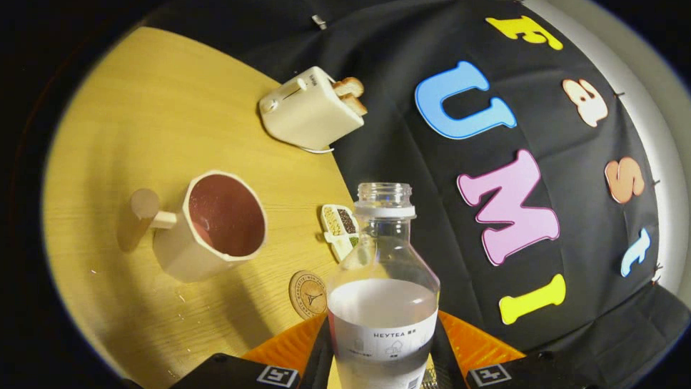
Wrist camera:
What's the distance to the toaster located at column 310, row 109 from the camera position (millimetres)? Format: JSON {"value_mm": 426}
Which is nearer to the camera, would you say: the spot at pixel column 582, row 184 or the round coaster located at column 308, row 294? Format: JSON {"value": "round coaster located at column 308, row 294"}
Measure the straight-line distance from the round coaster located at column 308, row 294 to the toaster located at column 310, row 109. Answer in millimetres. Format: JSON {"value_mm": 367}
